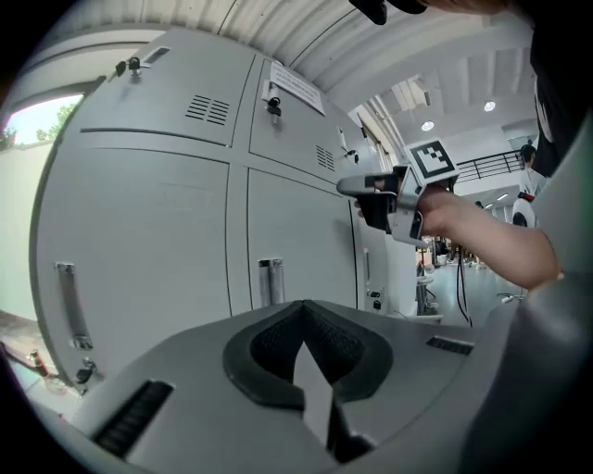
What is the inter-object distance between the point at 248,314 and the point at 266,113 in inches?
14.03

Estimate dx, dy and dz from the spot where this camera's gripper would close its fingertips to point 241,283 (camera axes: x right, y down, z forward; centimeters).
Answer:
(-8.8, 1.5, 7.4)

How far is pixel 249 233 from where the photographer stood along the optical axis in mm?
201

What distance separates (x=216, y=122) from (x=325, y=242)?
31.1 cm

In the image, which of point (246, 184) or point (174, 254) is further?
point (246, 184)

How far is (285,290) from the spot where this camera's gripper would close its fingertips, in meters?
0.127

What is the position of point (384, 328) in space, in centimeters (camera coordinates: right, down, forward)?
(4.7, 5.1, 6.2)

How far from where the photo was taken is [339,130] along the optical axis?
442 mm

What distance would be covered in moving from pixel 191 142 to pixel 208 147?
2.8 cm

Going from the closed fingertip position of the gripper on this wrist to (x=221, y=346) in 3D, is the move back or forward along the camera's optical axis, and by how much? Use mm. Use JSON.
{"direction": "back", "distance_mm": 60}

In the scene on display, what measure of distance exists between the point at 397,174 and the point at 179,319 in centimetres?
35.1

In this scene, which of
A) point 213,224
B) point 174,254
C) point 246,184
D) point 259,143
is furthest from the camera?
point 259,143

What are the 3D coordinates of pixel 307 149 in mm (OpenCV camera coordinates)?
(22, -208, 306)

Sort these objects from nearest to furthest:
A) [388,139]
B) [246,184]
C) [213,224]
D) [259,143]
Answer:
[213,224] → [246,184] → [259,143] → [388,139]

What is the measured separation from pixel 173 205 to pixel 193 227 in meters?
0.037

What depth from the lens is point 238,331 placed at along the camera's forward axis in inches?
2.46

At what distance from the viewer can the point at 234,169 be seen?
195 millimetres

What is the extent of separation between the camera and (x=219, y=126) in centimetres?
17.9

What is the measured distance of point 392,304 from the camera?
543 millimetres

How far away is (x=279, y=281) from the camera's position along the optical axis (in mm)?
221

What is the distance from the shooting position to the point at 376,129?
3.512 meters

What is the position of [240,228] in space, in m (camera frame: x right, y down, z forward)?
(-0.083, -0.011, 0.193)

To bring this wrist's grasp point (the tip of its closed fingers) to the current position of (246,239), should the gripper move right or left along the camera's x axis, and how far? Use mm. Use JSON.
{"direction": "left", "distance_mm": 84}

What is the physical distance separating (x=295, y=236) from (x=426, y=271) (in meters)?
2.118

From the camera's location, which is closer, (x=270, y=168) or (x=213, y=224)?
(x=213, y=224)

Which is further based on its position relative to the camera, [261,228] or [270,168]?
[270,168]

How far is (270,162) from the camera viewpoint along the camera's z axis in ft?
0.776
